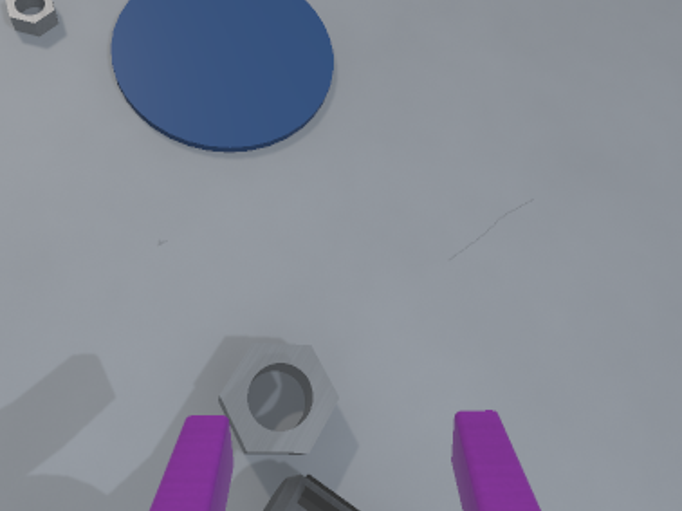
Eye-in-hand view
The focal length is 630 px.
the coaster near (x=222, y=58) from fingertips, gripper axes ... left by 0.046 m; up by 0.052 m; forward by 0.153 m
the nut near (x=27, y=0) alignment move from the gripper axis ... left by 0.121 m; up by 0.074 m
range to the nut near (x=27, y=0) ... 0.247 m
